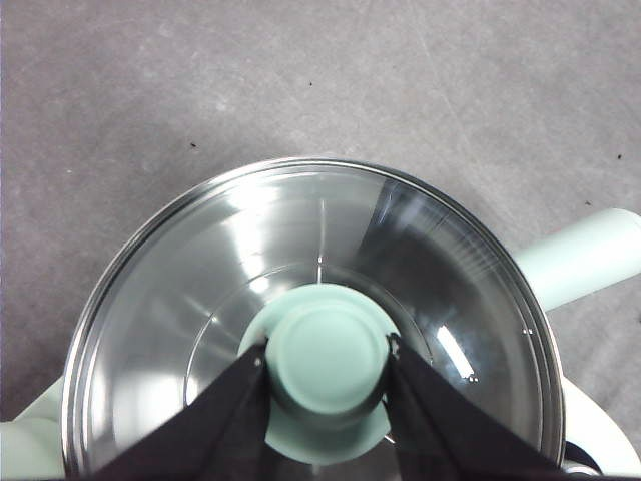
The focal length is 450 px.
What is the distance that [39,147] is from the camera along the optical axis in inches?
12.84

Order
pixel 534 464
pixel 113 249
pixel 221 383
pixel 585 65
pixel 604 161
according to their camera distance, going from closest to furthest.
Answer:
pixel 534 464, pixel 221 383, pixel 113 249, pixel 604 161, pixel 585 65

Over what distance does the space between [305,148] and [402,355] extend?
0.257 m

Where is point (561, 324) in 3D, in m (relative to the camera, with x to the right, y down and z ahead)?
(0.157, 0.056, 0.307)

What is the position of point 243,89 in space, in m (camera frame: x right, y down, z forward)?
(-0.065, -0.117, 0.354)

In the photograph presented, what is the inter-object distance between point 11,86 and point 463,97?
0.347 m

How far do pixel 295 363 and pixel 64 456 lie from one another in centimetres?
8.4

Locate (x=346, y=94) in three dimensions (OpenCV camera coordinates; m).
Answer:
(0.014, -0.115, 0.359)

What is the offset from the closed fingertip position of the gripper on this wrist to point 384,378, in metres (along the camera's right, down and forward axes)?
(0.012, 0.002, -0.017)

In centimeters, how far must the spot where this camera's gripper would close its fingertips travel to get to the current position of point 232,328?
6.7

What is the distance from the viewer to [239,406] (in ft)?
0.289

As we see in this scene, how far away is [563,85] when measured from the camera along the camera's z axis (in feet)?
1.229

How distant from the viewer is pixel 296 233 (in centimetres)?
17.9

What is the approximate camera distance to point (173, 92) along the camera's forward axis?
34.9 centimetres

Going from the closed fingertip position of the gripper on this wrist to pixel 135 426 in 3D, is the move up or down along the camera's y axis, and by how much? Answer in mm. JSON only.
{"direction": "down", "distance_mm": 32}

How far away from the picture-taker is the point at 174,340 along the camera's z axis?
16.7cm

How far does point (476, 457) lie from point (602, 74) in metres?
0.411

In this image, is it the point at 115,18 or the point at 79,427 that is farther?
the point at 115,18

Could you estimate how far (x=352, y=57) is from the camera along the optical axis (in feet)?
1.217

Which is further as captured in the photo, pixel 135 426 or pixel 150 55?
pixel 150 55

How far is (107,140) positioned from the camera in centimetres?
33.1

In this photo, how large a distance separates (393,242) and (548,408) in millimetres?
77

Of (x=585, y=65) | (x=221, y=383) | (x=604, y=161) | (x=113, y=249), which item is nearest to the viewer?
(x=221, y=383)

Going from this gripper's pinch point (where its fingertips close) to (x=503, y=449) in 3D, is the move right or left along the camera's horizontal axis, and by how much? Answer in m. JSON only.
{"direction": "right", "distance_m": 0.026}

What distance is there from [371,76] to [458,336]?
259 millimetres

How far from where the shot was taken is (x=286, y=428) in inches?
4.39
